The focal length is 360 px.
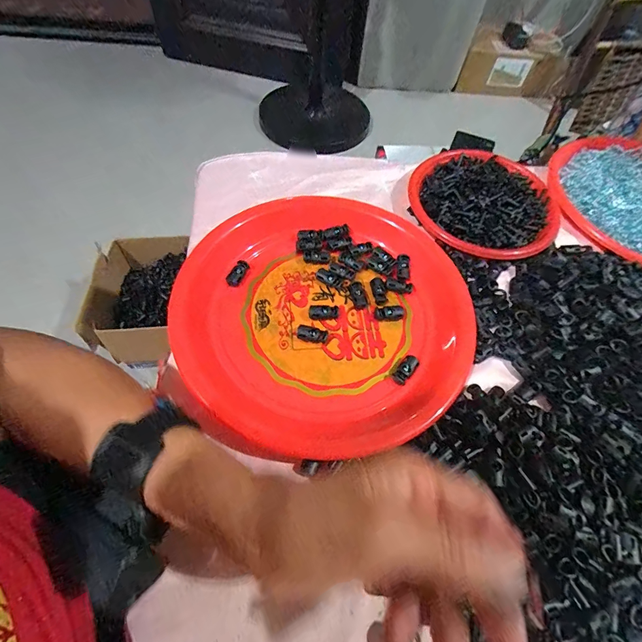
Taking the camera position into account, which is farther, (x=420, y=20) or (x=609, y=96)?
(x=420, y=20)

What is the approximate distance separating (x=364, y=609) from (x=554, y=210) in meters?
0.418

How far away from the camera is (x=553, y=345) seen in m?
0.311

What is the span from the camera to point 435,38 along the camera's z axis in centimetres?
128.3

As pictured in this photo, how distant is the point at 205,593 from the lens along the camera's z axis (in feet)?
0.754

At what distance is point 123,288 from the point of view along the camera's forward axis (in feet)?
2.580

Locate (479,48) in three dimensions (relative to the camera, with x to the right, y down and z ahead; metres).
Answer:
(0.566, -0.972, 1.293)

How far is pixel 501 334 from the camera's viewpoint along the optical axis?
32.9 cm

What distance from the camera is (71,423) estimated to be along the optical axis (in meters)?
0.217

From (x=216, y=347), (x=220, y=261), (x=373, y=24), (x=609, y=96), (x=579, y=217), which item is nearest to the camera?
(x=216, y=347)

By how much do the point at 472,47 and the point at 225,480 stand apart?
5.355ft

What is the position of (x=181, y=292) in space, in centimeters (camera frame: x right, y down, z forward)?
(-11.9, -2.4, 31.0)

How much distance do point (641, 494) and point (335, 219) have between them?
34.0 cm

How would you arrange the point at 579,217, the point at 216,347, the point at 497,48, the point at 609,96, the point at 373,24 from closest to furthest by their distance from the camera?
1. the point at 216,347
2. the point at 579,217
3. the point at 609,96
4. the point at 373,24
5. the point at 497,48

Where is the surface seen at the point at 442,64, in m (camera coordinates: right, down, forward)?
(0.450, -0.952, 1.345)

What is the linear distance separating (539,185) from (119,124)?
117.4cm

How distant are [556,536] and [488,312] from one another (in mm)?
182

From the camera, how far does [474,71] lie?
135.1cm

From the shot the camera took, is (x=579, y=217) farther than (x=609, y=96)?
No

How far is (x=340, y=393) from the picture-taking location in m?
0.303

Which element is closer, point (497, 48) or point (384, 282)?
point (384, 282)

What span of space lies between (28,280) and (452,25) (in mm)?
1506

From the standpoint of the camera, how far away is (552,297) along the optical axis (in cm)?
33.4
